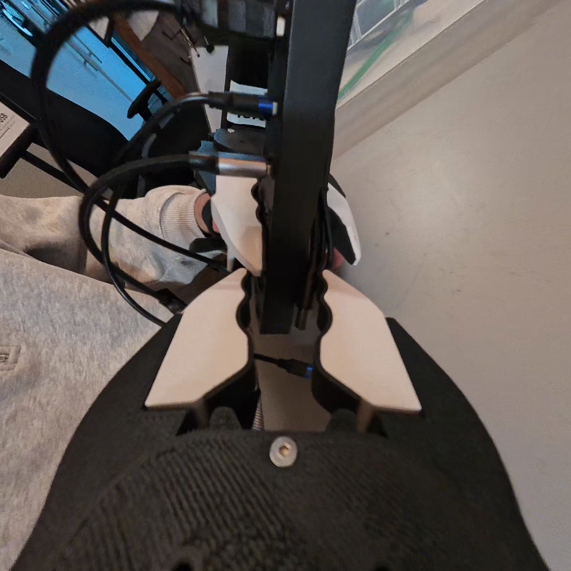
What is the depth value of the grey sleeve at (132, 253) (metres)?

It's about 0.322 metres away.

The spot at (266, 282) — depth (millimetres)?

Somewhere near 121 millimetres.

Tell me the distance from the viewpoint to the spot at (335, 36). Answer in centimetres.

It's roughly 7.4 centimetres from the lens.

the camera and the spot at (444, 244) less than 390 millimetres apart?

Yes

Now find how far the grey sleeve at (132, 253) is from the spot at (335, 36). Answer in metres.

They're about 0.334 metres apart.

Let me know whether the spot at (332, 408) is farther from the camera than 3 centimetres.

Yes

